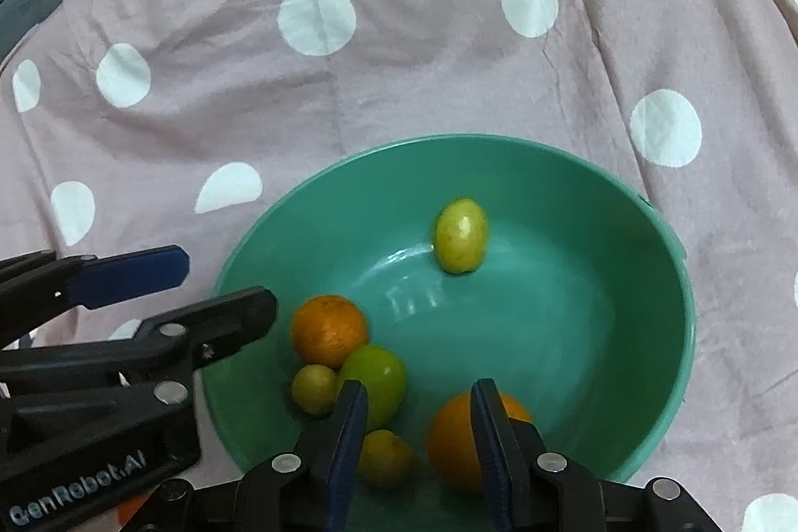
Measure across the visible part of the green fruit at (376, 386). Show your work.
Actual size ~ 3.5 cm
Endpoints: (351, 353), (395, 411)
Size in pixels = sqrt((395 - 351)**2 + (411 - 353)**2) = 73 px
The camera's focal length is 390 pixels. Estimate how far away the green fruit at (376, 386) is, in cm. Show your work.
Depth = focal length * actual size / size in pixels = 390 * 3.5 / 73 = 18.7 cm
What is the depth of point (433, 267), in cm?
24.8
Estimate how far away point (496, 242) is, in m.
0.237
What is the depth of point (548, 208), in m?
0.208
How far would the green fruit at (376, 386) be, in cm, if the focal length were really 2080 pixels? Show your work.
Depth = focal length * actual size / size in pixels = 2080 * 3.5 / 73 = 99.7 cm
